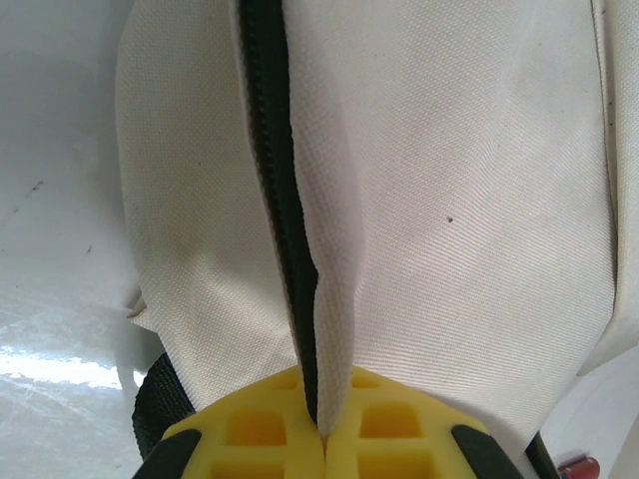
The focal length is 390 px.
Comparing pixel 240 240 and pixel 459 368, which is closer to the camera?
pixel 240 240

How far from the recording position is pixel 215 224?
128 millimetres

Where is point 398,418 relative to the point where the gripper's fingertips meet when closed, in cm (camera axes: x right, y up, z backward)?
(1.3, 0.2, 2.2)

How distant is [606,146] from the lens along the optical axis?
0.203 m

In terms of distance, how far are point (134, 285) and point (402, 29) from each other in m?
0.130

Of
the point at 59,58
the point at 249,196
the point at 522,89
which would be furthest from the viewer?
the point at 522,89

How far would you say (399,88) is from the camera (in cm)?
15.1

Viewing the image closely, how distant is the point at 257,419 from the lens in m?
0.072

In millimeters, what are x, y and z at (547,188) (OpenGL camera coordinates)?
(114, 25, -194)

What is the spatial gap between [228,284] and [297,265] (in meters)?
0.072

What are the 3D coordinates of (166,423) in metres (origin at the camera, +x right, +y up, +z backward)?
(-0.051, -0.061, -0.130)

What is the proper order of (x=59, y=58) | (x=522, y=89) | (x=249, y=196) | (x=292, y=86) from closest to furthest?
(x=292, y=86), (x=59, y=58), (x=249, y=196), (x=522, y=89)

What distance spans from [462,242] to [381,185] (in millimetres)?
49

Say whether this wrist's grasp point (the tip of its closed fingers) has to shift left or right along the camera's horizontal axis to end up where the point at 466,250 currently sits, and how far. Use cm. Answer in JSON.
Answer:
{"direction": "right", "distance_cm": 6.5}

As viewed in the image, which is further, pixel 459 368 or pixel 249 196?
pixel 459 368

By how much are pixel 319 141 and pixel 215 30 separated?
77 millimetres

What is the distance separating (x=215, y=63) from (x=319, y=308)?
8.8 cm

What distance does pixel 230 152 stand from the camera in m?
0.125

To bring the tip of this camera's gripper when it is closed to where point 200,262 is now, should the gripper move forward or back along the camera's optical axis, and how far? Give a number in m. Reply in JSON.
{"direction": "forward", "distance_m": 0.034}

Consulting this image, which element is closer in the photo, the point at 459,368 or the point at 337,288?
the point at 337,288

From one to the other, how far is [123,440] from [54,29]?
0.132m

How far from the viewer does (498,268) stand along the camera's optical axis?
190mm

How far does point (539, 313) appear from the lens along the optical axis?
0.679ft

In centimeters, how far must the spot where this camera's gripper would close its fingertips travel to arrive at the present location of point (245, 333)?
5.1

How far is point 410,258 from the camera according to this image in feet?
0.560

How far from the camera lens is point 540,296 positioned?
0.205 m

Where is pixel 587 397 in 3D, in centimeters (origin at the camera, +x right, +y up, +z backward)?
(30.7, -18.2, -44.6)
